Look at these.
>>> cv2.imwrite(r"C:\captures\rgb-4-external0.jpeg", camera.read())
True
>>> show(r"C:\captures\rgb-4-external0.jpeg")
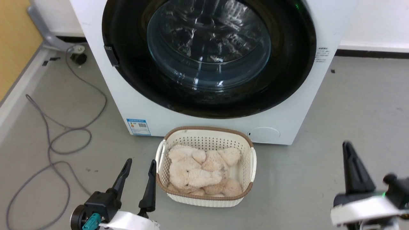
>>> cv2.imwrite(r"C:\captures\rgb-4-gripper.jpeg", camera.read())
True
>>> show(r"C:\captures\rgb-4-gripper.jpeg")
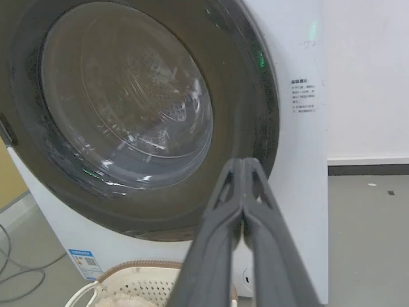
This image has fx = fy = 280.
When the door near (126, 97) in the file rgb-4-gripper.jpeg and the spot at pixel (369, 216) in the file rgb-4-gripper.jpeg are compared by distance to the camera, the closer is the door near (126, 97) in the file rgb-4-gripper.jpeg.
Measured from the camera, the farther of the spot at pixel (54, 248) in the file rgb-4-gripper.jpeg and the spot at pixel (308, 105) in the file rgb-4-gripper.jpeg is the spot at pixel (54, 248) in the file rgb-4-gripper.jpeg.
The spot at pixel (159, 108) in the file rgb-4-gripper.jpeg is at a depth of 20 inches.
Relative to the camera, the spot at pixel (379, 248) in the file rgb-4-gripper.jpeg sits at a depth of 26 inches.
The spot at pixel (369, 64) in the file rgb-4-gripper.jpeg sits 30 inches from the camera.
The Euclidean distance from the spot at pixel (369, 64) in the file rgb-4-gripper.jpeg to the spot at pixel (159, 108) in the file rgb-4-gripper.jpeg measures 26 inches.
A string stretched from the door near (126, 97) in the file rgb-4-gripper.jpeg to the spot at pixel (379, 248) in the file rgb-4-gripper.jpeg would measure 28 inches.
